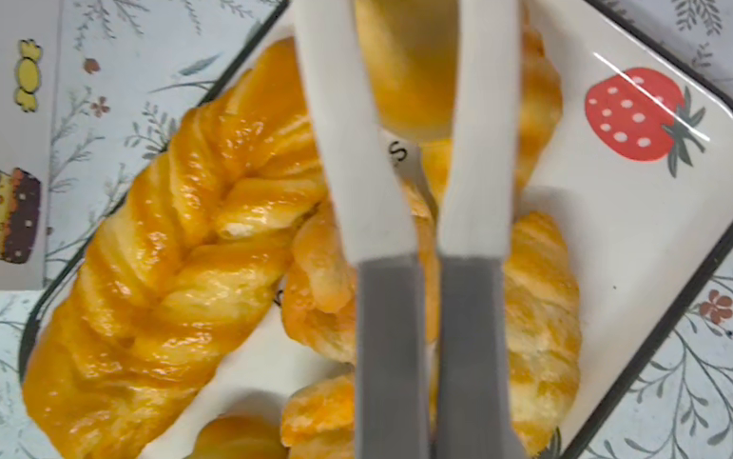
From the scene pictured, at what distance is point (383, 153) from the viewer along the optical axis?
0.230ft

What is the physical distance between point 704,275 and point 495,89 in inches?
10.68

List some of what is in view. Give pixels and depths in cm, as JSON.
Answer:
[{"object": "braided loaf", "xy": [166, 277], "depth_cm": 35.4}, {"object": "strawberry-print tray", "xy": [649, 197], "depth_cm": 31.7}]

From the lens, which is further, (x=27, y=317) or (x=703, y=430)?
(x=27, y=317)

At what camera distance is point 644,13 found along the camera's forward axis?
0.328 m

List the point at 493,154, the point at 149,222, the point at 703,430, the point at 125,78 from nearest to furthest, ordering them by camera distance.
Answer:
the point at 493,154 < the point at 703,430 < the point at 149,222 < the point at 125,78

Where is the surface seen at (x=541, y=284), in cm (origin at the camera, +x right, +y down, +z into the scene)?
(8.3, 2.3, 29.4)

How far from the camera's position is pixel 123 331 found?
35.1 cm

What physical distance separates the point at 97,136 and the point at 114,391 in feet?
0.487

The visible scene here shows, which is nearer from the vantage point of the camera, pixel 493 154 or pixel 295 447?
pixel 493 154

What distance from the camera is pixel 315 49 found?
0.070 meters

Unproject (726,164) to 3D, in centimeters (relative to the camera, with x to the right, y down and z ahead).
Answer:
(18.4, -3.1, 30.4)

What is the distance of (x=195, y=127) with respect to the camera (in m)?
0.341

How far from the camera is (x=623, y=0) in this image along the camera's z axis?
1.088 ft

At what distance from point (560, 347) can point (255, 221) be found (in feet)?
0.525

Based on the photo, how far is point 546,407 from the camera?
28.5 centimetres

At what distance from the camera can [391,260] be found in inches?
2.67

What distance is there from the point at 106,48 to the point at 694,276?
36.3 centimetres
